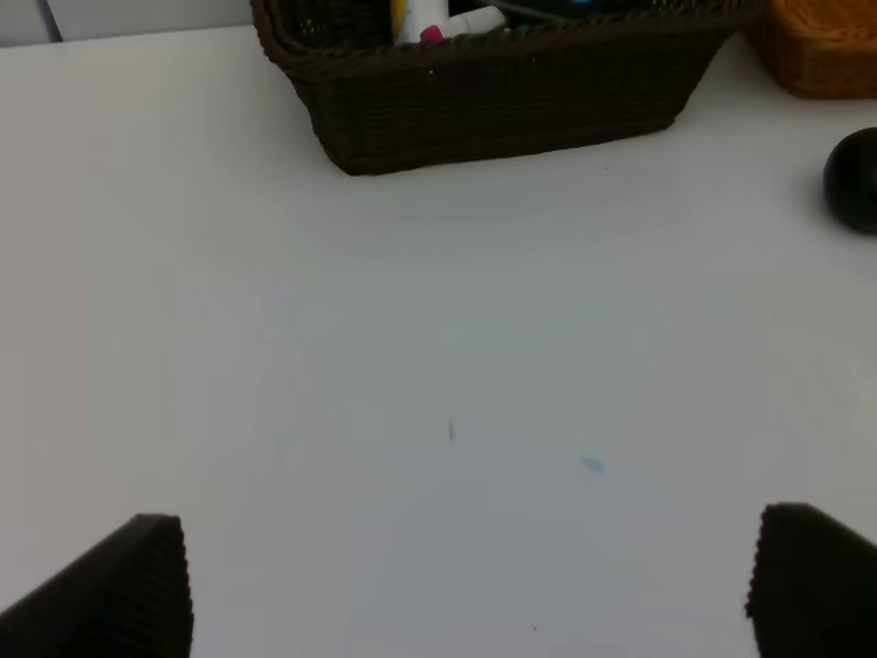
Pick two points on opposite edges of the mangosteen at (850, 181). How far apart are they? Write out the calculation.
True span ~ 5.6 cm
Edge pixels: (850, 135), (850, 228)
Span in pixels = 228 - 135 = 93 px
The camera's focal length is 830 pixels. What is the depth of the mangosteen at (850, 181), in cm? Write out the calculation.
Distance from the camera = focal length * true span / span in pixels = 830 * 5.6 / 93 = 50.0 cm
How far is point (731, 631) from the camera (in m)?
0.372
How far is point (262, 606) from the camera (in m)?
0.372
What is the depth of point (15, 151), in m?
0.543
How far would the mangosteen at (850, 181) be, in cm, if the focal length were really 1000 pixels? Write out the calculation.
Distance from the camera = focal length * true span / span in pixels = 1000 * 5.6 / 93 = 60.2 cm
